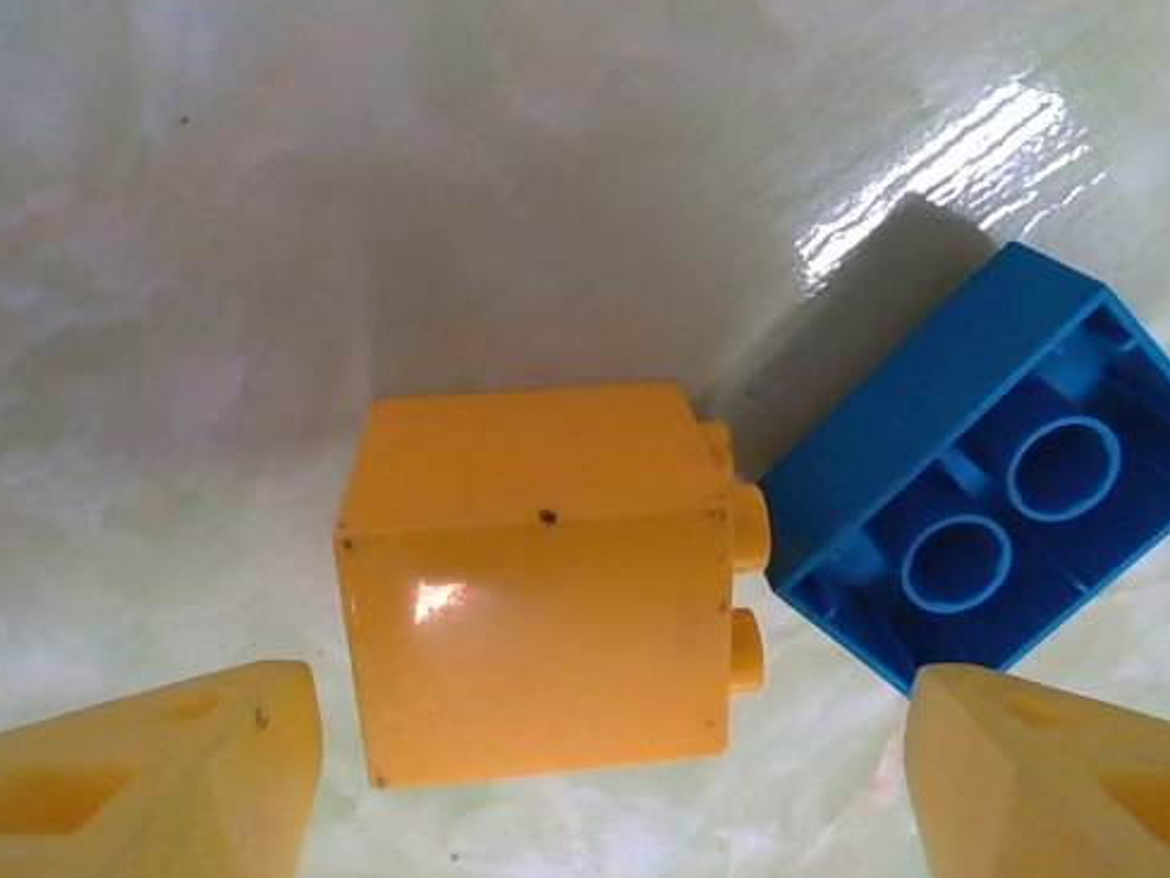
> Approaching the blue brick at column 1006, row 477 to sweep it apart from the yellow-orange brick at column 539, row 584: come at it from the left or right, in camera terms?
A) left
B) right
A
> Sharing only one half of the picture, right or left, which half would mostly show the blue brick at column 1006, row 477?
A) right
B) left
A
